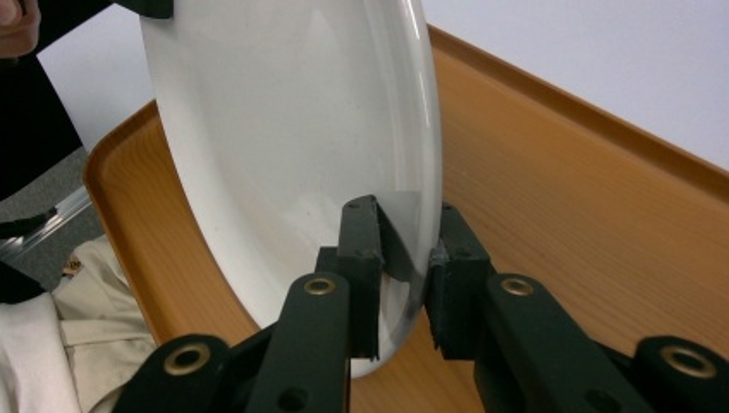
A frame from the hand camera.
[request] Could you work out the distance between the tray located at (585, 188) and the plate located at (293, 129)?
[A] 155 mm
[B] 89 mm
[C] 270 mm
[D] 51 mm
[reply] [A]
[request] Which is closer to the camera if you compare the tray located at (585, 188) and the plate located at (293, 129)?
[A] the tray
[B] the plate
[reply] [B]
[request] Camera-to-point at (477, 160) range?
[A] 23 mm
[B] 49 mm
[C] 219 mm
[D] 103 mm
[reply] [C]
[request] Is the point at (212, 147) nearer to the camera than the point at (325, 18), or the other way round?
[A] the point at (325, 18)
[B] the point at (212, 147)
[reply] [A]
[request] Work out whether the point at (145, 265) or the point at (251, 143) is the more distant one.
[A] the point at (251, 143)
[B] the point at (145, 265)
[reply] [B]
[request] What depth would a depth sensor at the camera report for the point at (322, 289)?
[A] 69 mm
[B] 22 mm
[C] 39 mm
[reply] [A]
